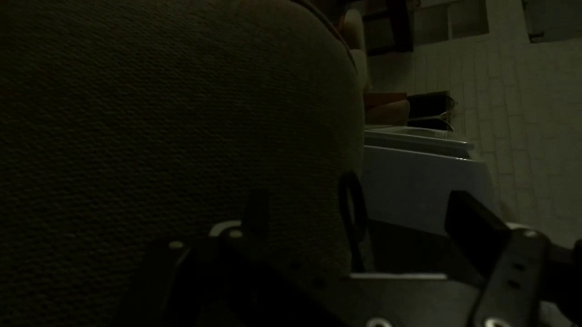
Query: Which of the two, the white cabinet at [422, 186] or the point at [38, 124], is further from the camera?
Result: The white cabinet at [422, 186].
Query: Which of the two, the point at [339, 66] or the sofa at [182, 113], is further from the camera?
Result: The point at [339, 66].
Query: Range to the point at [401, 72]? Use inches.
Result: 87.3 in.
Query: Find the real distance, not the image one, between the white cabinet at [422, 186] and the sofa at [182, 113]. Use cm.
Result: 32.5 cm.
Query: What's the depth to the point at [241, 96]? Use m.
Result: 0.199 m.
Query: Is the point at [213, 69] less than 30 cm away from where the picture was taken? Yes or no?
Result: Yes.
